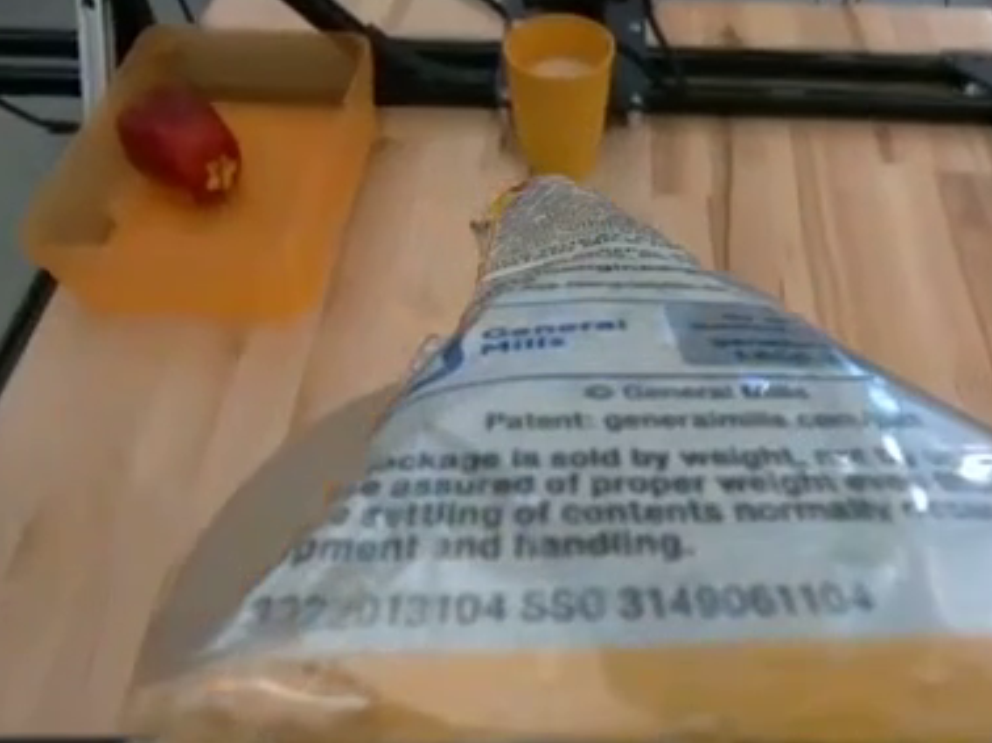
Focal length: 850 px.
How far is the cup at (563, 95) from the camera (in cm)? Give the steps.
Actual size ≈ 7.0 cm
Endpoints: (510, 95), (607, 95)
Size in the image = 607 − 510 = 97 px
Depth = focal length × actual size / size in the image = 850 × 7.0 / 97 = 61.3 cm
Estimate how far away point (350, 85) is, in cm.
71.0
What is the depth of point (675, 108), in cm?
73.0
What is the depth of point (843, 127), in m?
0.720
